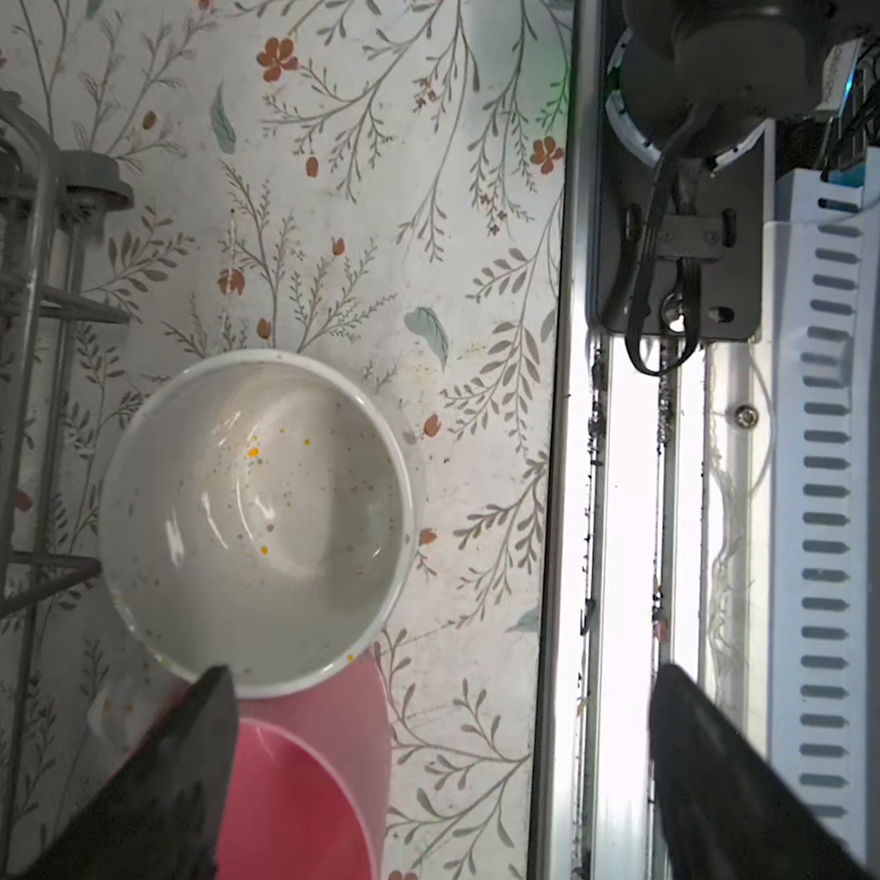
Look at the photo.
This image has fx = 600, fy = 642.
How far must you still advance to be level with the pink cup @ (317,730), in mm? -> To be level with the pink cup @ (317,730), the gripper must still advance 43 mm.
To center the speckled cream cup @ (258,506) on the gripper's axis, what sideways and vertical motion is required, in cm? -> To center the speckled cream cup @ (258,506) on the tool axis, the gripper moves 7.4 cm left and 7.7 cm down.
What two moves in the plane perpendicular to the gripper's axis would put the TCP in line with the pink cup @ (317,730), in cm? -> The sideways and vertical offset from the gripper's axis to the pink cup @ (317,730) is 3.2 cm left and 7.1 cm down.
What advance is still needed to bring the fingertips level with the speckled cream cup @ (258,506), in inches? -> The forward distance from the fingertips along the gripper's pointing direction to the speckled cream cup @ (258,506) is 5.4 in.
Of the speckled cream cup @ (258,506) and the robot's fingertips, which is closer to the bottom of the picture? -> The robot's fingertips are closer to the bottom edge than the speckled cream cup @ (258,506).
